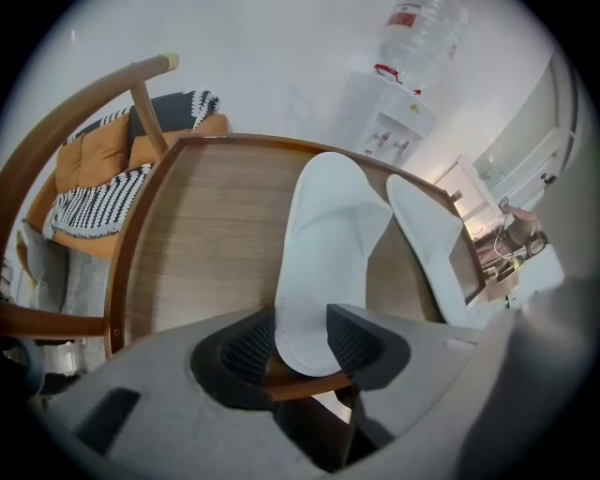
3D distance between the surface at [428, 191] and the surface at [340, 229] (inches): 12.5
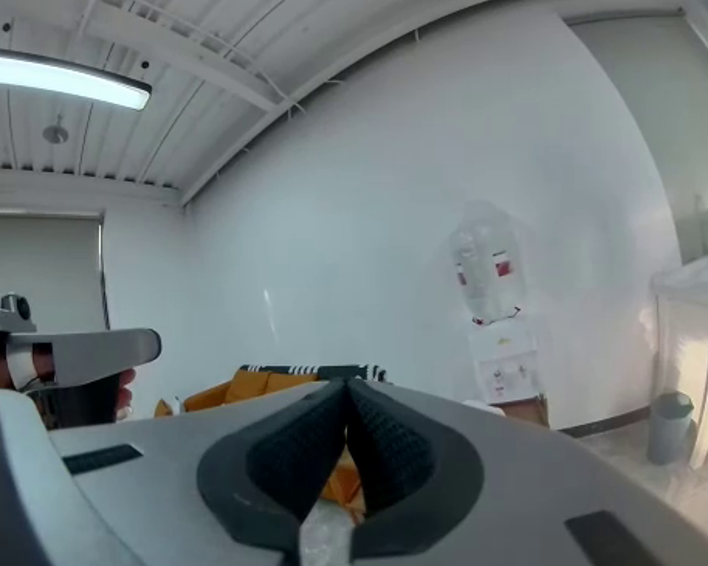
3D distance between the surface at [244, 208] and the surface at [251, 348] (inches): 53.9
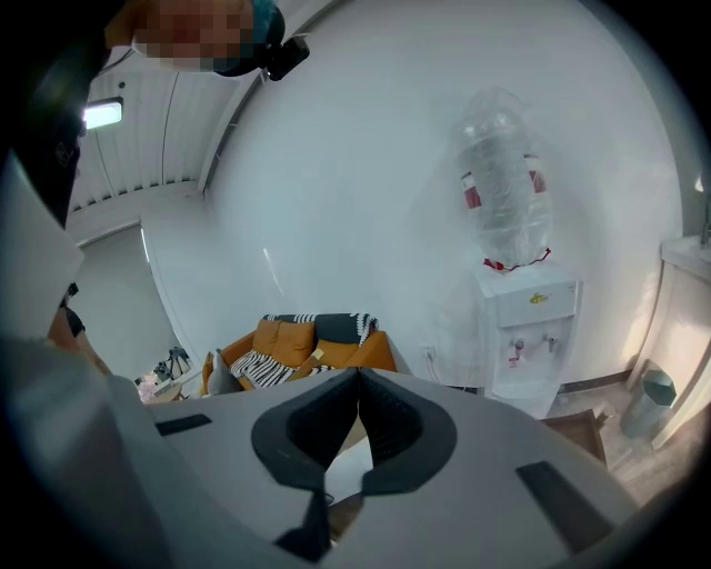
3D distance between the surface at [247, 265] and the surface at [261, 172] (inches): 41.5
